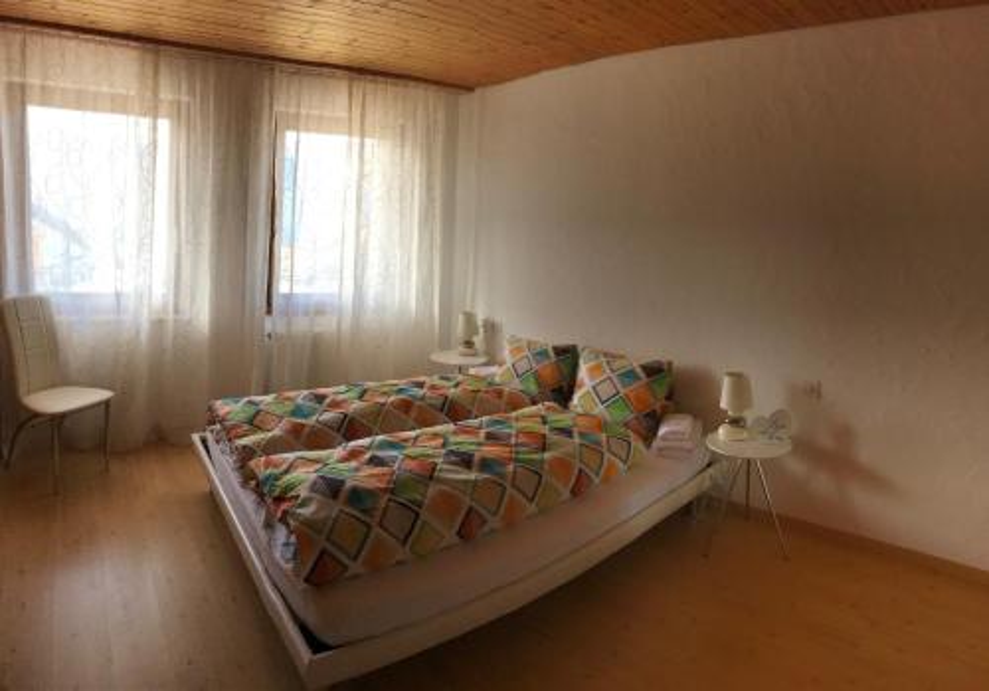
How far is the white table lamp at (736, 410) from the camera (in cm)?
320.3
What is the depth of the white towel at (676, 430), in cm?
329.9
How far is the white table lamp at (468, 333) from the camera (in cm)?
475.0
